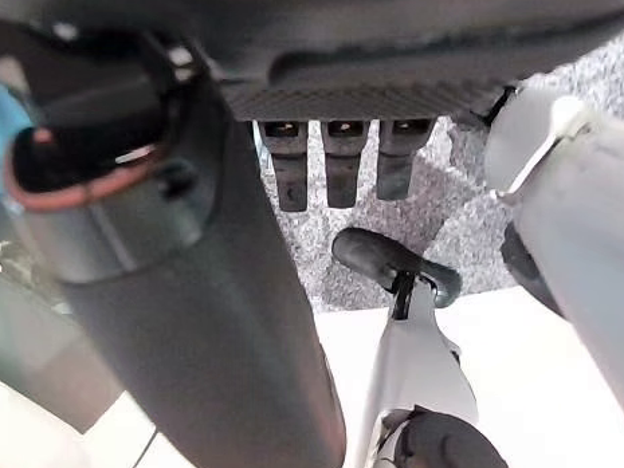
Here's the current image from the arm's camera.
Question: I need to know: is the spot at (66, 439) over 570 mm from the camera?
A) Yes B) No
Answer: B

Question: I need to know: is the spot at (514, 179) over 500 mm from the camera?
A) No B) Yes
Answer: A

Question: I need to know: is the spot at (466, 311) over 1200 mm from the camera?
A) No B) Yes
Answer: A

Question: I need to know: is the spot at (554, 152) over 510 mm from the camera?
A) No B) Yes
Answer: A

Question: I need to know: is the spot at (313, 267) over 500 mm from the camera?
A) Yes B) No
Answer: A

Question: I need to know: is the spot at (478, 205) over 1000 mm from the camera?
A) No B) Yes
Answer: A

